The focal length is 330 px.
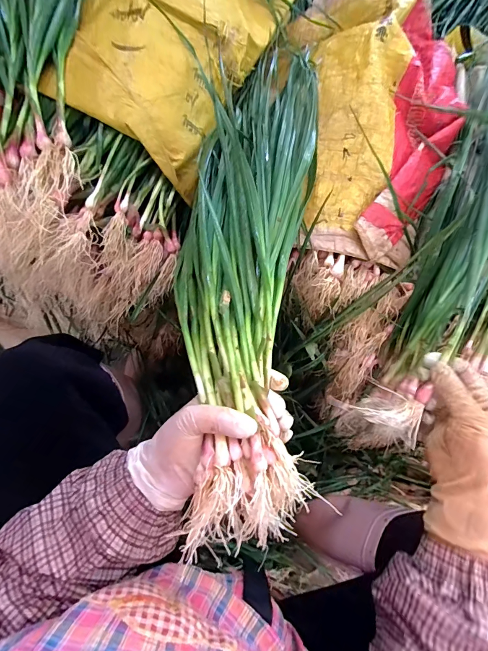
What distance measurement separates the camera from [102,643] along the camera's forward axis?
22.6 centimetres

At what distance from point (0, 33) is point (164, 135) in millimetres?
231

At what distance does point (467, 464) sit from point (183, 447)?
257 millimetres

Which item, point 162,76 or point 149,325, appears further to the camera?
point 149,325

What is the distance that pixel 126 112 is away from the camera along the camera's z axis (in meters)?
0.417

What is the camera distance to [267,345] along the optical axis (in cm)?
32.4

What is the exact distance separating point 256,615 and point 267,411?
209 mm

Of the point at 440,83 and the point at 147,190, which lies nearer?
the point at 147,190

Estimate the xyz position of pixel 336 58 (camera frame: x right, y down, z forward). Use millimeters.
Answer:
(139, -401, 500)

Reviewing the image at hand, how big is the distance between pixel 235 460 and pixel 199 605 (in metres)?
0.155

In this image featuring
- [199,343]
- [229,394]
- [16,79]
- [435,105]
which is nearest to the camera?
[229,394]

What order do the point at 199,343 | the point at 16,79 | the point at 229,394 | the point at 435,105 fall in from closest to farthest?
the point at 229,394 < the point at 199,343 < the point at 16,79 < the point at 435,105

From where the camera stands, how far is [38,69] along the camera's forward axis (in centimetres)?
42.0

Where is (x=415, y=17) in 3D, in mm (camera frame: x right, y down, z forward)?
(284, -510, 551)

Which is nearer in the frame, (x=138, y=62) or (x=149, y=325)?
(x=138, y=62)

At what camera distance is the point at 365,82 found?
0.458 meters

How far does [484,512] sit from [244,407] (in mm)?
228

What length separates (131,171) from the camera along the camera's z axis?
0.441 meters

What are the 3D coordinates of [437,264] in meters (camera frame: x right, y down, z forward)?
(0.257, -0.082, 0.442)

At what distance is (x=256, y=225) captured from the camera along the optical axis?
368 millimetres

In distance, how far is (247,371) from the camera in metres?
0.311

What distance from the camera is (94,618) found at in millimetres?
246

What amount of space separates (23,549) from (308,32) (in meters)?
0.858
